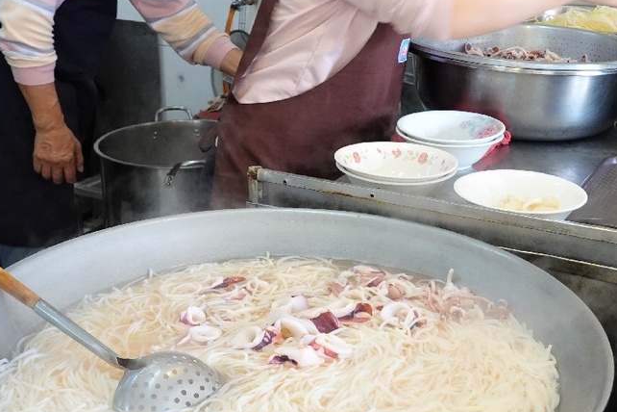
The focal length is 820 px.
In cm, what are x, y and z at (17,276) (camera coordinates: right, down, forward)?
(-48, 12, 137)

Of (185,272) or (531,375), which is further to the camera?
(185,272)

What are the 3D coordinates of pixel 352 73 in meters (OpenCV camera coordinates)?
(0.12, -0.37, 2.28)

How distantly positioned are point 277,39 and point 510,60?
2.50ft

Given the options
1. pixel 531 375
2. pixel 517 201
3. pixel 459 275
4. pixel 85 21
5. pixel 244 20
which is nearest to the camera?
pixel 531 375

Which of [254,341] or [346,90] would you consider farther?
[346,90]

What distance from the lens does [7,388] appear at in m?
1.25

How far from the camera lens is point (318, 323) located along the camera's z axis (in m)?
1.46

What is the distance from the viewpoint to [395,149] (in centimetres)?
216

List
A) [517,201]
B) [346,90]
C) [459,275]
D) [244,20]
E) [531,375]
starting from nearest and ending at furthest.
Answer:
[531,375]
[459,275]
[517,201]
[346,90]
[244,20]

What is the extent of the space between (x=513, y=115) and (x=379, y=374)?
54.2 inches

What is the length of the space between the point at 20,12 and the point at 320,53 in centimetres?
103

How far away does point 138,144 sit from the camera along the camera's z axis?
4.16m

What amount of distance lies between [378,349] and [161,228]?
494 millimetres

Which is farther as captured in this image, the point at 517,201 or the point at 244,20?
the point at 244,20

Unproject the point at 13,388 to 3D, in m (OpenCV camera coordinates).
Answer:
(-0.45, 0.28, 1.26)

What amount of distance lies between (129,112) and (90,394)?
13.5 feet

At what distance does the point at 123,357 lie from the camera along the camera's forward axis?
1.31 meters

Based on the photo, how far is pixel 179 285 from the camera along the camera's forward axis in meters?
1.59

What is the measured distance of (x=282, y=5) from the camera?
88.6 inches

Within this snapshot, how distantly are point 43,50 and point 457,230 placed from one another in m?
1.69

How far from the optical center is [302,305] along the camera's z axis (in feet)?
4.93

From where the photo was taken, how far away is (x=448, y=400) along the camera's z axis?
1288 mm
